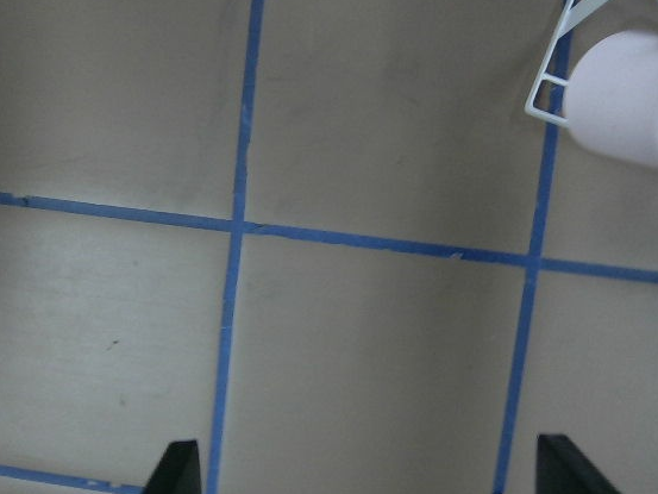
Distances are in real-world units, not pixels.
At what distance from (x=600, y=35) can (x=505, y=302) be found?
21.8 cm

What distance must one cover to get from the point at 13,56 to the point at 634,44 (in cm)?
45.5

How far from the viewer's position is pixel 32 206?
45.8cm

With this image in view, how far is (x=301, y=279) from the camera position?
45.0cm

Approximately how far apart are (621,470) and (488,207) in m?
0.243

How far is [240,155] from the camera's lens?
1.454ft

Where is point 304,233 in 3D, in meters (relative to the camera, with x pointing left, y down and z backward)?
(0.020, -0.011, -0.446)

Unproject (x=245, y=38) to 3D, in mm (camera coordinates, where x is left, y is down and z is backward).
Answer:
(66, -164, -434)

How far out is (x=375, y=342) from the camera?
451 millimetres

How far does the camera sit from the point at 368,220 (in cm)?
44.2

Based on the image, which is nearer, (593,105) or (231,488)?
(593,105)

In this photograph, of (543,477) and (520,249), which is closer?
(543,477)

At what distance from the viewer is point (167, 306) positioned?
45.9 cm

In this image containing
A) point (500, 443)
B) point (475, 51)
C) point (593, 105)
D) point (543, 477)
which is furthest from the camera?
point (500, 443)

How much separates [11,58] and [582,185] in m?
0.469

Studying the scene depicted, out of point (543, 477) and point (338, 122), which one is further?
point (338, 122)

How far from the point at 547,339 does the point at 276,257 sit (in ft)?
0.749

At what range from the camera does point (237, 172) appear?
17.51 inches

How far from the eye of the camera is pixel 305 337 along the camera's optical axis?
0.454 metres

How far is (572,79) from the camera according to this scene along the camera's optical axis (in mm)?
384

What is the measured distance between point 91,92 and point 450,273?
1.068 feet

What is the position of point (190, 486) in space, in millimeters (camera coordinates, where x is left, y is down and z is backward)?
(34, 59, -136)

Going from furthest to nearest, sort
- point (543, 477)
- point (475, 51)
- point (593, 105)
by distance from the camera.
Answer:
point (475, 51) > point (593, 105) > point (543, 477)
